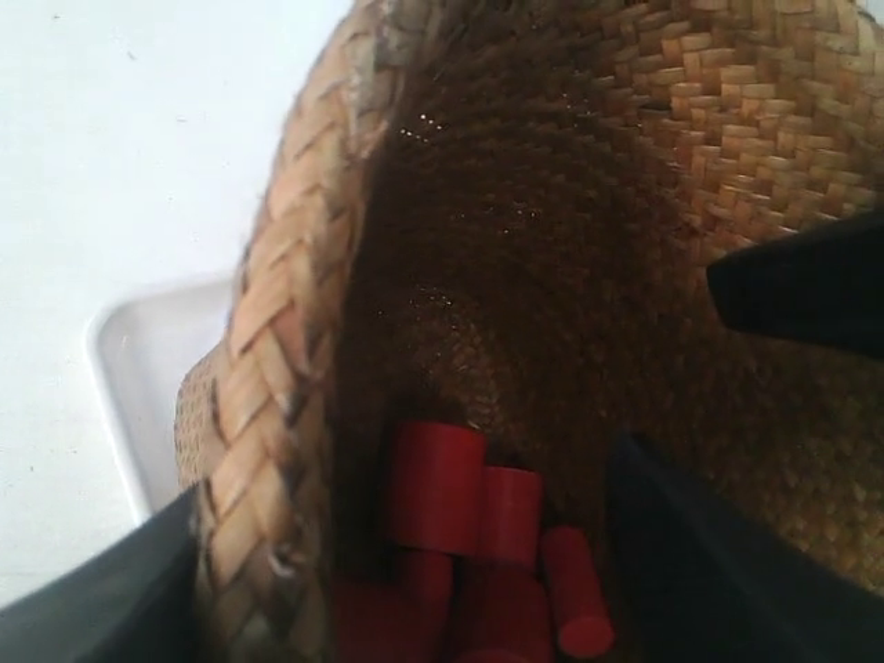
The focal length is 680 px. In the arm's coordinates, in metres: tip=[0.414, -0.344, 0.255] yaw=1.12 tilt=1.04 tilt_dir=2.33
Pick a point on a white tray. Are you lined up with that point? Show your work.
White tray: pixel (152, 337)
Where the gripper would land if it went straight down: (160, 637)
Gap right in the image ≈ -0.034 m
Gap up in the image ≈ 0.131 m
Image right, in the arm's axes = (cos(yaw), sin(yaw)) = (cos(1.12), sin(1.12)) = (0.436, 0.900)
Image up, in the arm's axes = (-sin(yaw), cos(yaw)) = (-0.900, 0.436)
Move = gap right × image right + gap up × image up = -0.034 × (0.436, 0.900) + 0.131 × (-0.900, 0.436) = (-0.133, 0.027) m
Target = tip + move = (0.414, -0.344) + (-0.133, 0.027) = (0.281, -0.317) m
Length of the move = √((-0.133)² + 0.027²) = 0.136 m
Lined up (within 0.02 m)? 0.136 ≥ 0.02, so no
